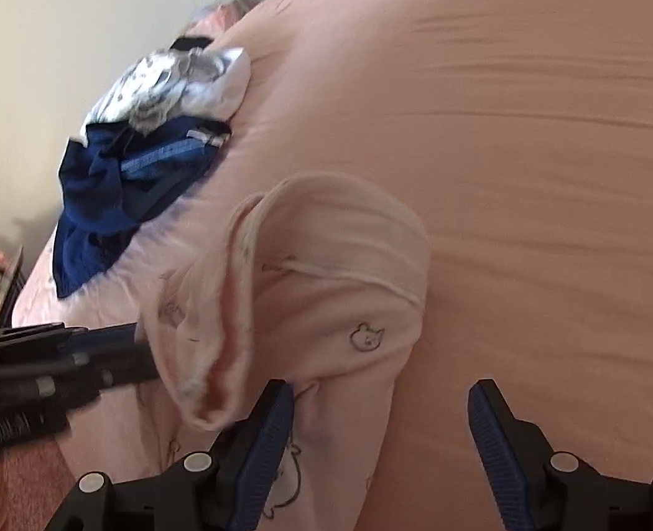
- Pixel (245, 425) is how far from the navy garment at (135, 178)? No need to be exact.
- 334 mm
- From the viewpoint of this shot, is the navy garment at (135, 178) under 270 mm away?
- no
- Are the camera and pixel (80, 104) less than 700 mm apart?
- no
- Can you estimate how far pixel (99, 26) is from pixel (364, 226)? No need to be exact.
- 2141 mm
